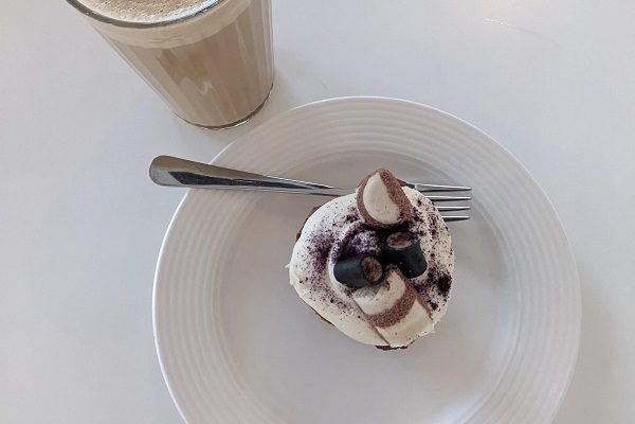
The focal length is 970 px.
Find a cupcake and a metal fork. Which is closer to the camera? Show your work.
Cupcake: pixel (376, 263), depth ≈ 48.8 cm
Metal fork: pixel (277, 184), depth ≈ 54.6 cm
Depths: 48.8 < 54.6
Closer to the camera: cupcake
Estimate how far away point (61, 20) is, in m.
0.58
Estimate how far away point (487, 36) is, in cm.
58.8
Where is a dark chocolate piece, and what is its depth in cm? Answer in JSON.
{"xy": [359, 270], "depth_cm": 48.5}
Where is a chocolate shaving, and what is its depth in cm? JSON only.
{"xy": [392, 194], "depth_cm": 49.9}
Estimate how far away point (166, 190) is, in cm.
56.6
